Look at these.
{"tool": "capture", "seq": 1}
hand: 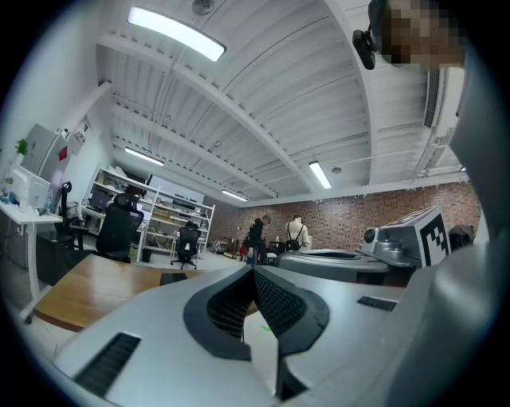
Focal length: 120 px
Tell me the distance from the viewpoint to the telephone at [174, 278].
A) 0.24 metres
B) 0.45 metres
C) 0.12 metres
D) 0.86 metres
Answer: B) 0.45 metres
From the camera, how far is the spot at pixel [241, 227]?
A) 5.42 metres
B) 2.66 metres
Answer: A) 5.42 metres
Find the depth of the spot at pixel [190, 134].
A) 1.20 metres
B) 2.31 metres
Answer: B) 2.31 metres
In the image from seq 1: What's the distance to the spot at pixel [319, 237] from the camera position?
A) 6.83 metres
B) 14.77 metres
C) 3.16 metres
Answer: C) 3.16 metres
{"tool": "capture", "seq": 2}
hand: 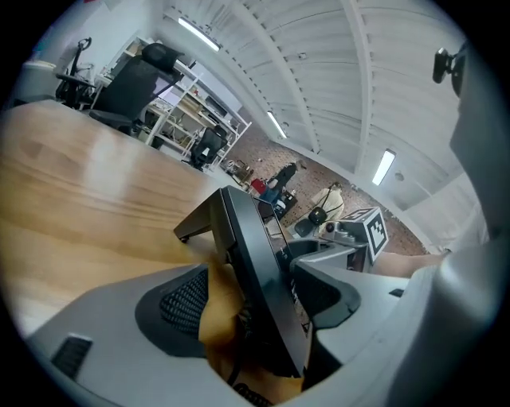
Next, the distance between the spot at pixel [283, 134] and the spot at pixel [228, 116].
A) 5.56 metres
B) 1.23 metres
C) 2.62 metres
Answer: C) 2.62 metres
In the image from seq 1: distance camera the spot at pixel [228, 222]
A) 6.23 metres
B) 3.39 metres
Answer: A) 6.23 metres
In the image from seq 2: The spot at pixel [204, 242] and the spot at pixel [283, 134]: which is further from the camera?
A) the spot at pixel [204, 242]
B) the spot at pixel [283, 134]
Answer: B) the spot at pixel [283, 134]
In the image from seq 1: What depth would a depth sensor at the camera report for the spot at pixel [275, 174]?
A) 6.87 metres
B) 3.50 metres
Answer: B) 3.50 metres
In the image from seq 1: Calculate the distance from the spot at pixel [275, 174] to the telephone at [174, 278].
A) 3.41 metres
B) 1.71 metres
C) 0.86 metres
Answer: A) 3.41 metres
